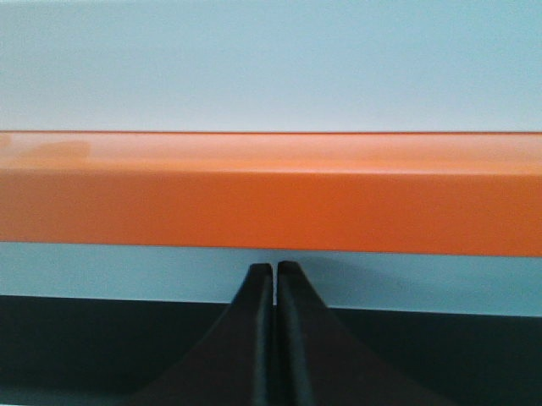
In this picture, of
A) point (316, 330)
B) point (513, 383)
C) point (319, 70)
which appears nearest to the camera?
point (316, 330)

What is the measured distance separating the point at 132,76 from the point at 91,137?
22 mm

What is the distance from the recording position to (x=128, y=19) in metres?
0.10

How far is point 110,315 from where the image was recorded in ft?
0.52

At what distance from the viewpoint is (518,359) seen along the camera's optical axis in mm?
145

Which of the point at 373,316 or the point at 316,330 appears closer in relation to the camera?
the point at 316,330

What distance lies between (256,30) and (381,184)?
0.05 meters

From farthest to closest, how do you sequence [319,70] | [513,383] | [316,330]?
[513,383] → [319,70] → [316,330]

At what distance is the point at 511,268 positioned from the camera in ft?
0.46

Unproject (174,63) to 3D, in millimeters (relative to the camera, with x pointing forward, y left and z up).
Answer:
(107, 25, 31)

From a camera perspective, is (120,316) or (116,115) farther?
(120,316)

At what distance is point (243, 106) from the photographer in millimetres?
111

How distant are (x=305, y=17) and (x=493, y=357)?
0.423 feet

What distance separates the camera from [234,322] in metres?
0.09

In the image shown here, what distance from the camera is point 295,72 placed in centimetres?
10.4

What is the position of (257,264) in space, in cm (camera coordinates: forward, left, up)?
(11.6, 0.4, -2.1)

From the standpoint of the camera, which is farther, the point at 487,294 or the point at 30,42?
the point at 487,294

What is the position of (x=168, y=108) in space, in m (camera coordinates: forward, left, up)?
(0.113, 0.028, 0.021)

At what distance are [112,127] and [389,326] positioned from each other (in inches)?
4.45

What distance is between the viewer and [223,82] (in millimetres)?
108

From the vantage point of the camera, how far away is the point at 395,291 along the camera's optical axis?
0.477 feet

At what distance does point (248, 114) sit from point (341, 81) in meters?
0.03

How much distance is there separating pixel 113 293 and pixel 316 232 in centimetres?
9.5
